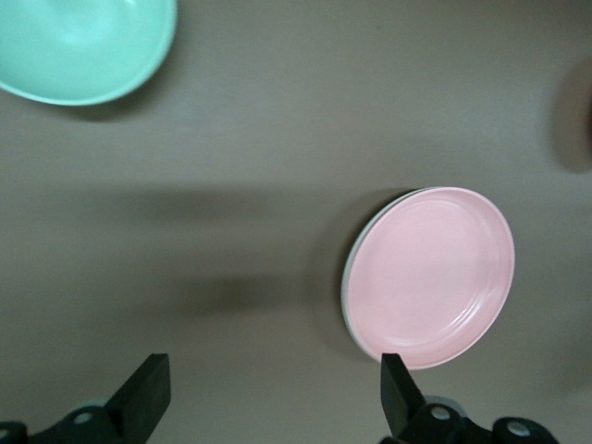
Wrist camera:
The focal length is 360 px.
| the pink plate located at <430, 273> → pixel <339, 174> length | 153 millimetres |
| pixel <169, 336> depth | 330 millimetres |
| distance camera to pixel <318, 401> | 394 millimetres |
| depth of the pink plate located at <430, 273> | 391 millimetres |
